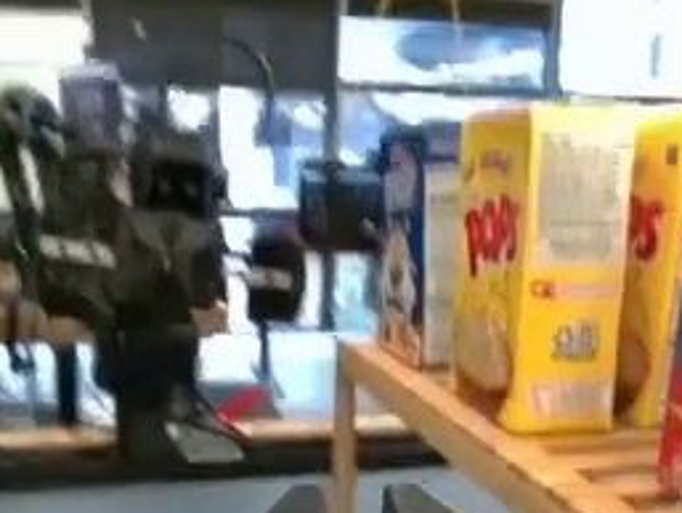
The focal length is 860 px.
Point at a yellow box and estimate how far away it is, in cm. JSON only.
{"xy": [545, 152], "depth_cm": 30.5}
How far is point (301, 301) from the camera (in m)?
0.62
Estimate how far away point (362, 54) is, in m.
3.41
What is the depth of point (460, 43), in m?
3.45
